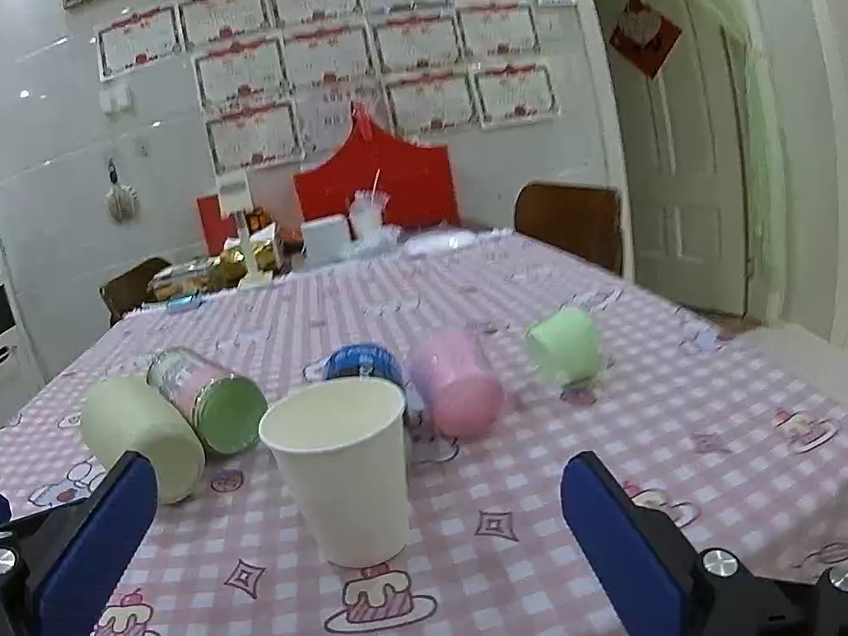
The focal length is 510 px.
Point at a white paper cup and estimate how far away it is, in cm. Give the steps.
Pixel: (333, 437)
Opposite edges: (283, 475), (406, 470)
Size in pixels = √((406 - 283)² + (475 - 470)²) = 123 px
True size ≈ 6.0 cm
Distance from the camera = focal length × true size / size in pixels = 510 × 6.0 / 123 = 24.9 cm
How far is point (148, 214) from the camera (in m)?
1.465
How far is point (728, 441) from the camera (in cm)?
26.2
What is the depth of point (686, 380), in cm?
34.6
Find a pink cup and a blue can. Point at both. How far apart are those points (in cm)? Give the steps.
Pink cup: at (462, 393), depth ≈ 33.9 cm
Blue can: at (361, 359), depth ≈ 36.6 cm
Offset in the image plane ≈ 7.2 cm
Depth offset = 36.6 - 33.9 = 2.7 cm
Distance = √(offset in the image plane² + depth offset²) = √(7.2² + 2.7²) = 7.7 cm
